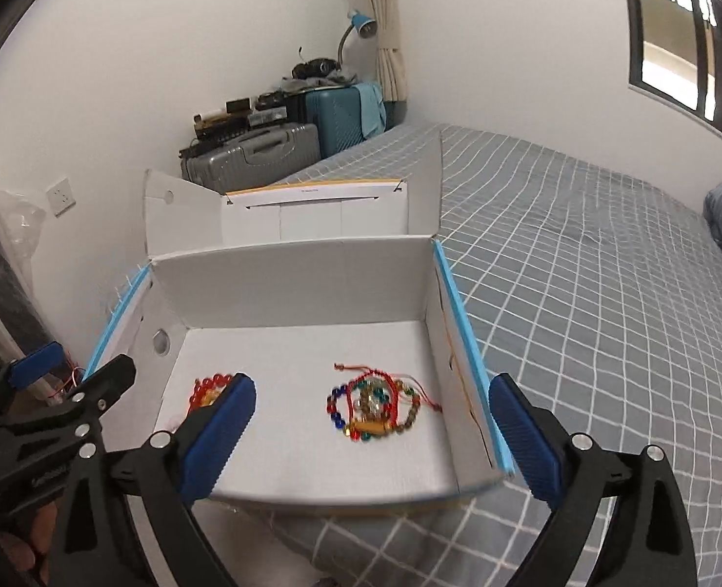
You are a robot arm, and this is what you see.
Roughly how far is the point at (300, 411) from the point at (369, 170) in the actual scene?
[A] 74 cm [B] 228 cm [C] 130 cm
Answer: [A] 74 cm
Give the depth of the point at (426, 271) relative to the camera.
[A] 31 cm [B] 62 cm
Answer: [A] 31 cm
how far between the point at (600, 199) and the point at (426, 271)
[A] 140 cm [B] 81 cm
Answer: [B] 81 cm
Let me know how far beyond the point at (398, 257) the point at (170, 113) sits along the viewing direction.
[A] 73 cm [B] 40 cm [C] 12 cm [D] 22 cm
Answer: [B] 40 cm
From this vantage point, how far off is the point at (300, 411)?
[A] 13 cm [B] 19 cm [C] 28 cm
Answer: [C] 28 cm
